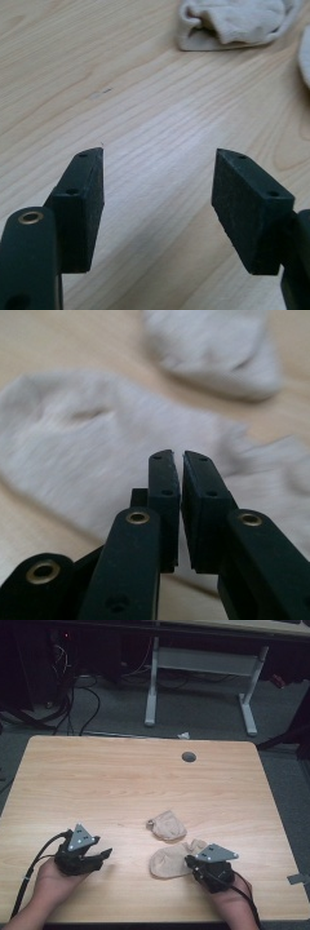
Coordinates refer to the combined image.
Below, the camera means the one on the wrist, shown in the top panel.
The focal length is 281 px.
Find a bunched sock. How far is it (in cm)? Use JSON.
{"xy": [231, 22], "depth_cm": 19.8}
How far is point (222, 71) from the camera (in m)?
0.195
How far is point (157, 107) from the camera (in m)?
0.176
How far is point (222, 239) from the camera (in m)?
0.132
